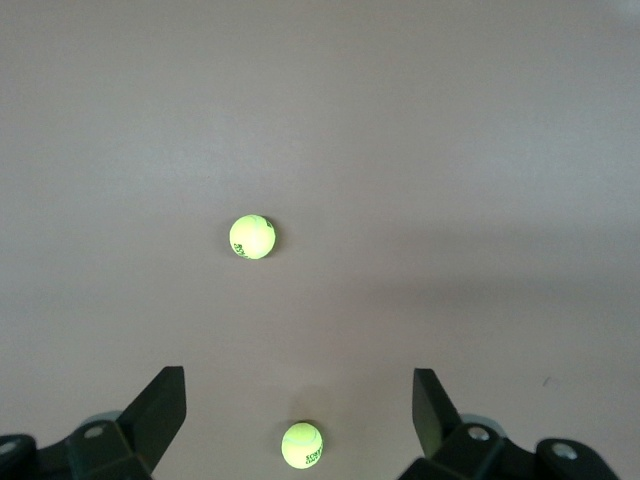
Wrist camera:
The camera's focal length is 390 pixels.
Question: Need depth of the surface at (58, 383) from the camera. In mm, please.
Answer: About 661 millimetres from the camera.

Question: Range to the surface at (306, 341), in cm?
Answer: Maybe 64.4 centimetres.

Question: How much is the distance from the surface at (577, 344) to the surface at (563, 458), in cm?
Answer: They're about 66.0 centimetres apart.

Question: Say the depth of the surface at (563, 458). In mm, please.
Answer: It's roughly 96 millimetres from the lens.

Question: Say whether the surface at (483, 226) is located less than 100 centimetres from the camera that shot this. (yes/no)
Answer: Yes

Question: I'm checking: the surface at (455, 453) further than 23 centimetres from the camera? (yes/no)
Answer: No

